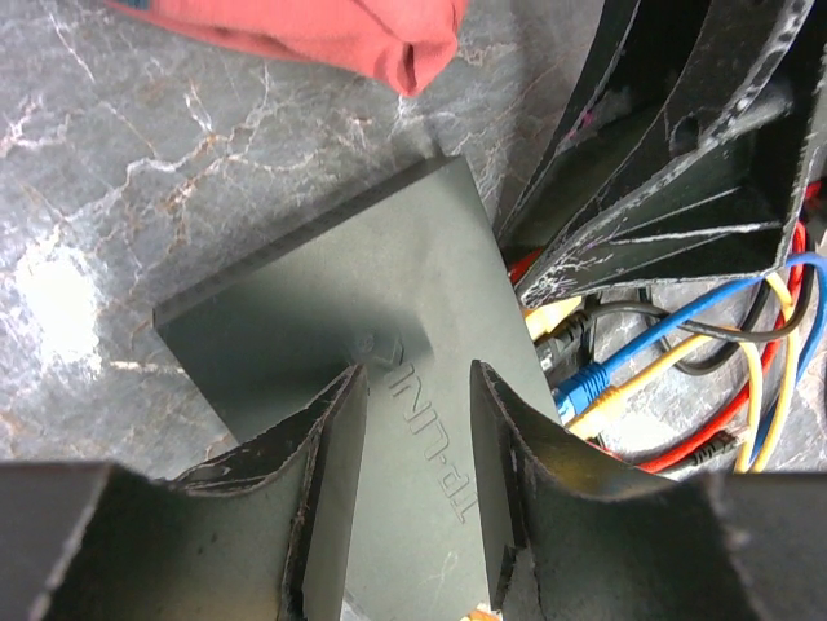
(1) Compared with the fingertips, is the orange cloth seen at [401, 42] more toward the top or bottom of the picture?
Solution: top
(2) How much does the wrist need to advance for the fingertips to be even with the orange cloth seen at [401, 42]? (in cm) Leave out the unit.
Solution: 6.2
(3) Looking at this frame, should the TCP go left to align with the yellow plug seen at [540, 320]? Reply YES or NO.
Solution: NO
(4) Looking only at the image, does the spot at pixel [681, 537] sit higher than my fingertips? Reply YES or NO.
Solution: NO
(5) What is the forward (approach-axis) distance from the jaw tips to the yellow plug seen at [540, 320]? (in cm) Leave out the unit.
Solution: 4.0
